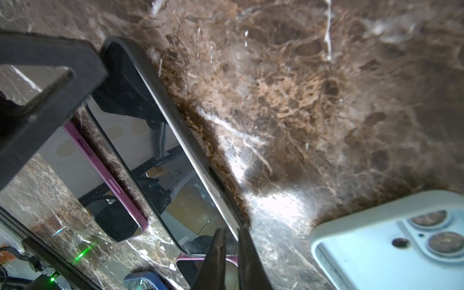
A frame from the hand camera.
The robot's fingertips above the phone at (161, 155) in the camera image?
No.

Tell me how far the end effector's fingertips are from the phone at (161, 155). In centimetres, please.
7cm, roughly.

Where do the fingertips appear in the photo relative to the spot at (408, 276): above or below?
The fingertips appear above the spot at (408, 276) in the photo.

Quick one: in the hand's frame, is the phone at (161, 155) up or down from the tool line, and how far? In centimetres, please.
You'd move 3cm up.

